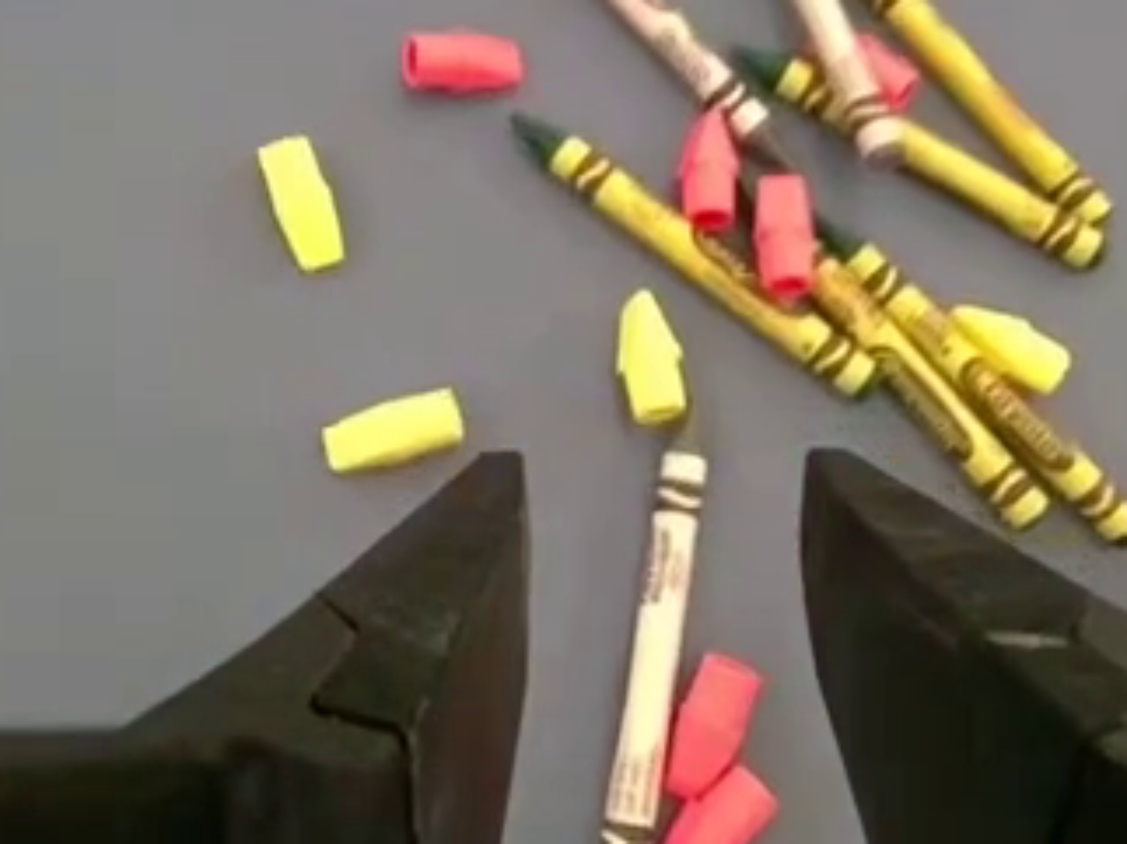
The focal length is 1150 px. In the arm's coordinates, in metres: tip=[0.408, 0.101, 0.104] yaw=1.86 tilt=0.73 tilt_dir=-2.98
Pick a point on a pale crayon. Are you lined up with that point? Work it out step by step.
Pale crayon: at (652, 663)
Spot straight below the gripper: (558, 636)
Gap right in the picture ≈ 0.017 m
Gap up in the picture ≈ -0.005 m
Picture right, in the arm's axes = (cos(yaw), sin(yaw)) = (cos(1.86), sin(1.86)) = (-0.285, 0.958)
Picture up, in the arm's axes = (-sin(yaw), cos(yaw)) = (-0.958, -0.285)
Move = gap right * picture right + gap up * picture up = 0.017 * (-0.285, 0.958) + (-0.005) * (-0.958, -0.285) = (0.000, 0.018) m
New position = tip + move = (0.408, 0.101) + (0.000, 0.018) = (0.408, 0.119) m
Length of the move = sqrt(0.000^2 + 0.018^2) = 0.018 m
Lined up (within 0.02 m)? 0.018 < 0.02, so yes
